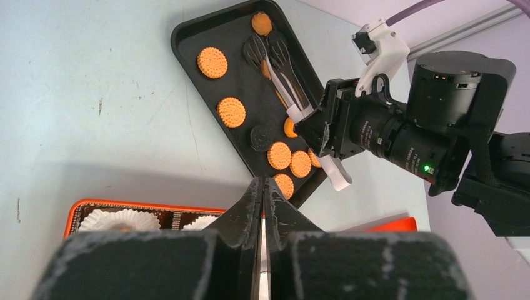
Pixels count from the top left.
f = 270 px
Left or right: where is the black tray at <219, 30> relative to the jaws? left
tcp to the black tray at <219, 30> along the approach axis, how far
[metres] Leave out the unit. 0.355
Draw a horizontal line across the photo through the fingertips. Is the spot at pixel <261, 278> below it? yes
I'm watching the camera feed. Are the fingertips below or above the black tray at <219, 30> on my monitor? below
